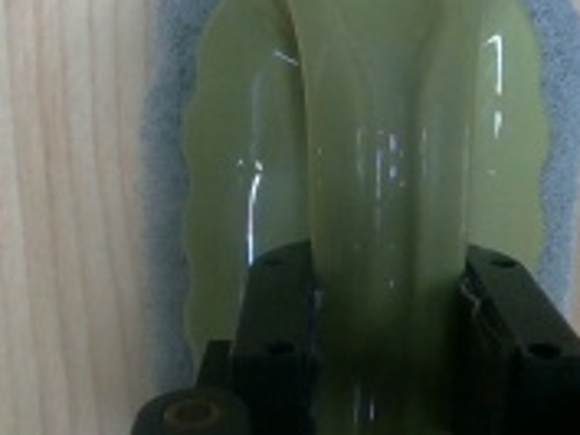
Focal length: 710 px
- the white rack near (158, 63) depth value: Not visible.
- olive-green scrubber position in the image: (362, 93)
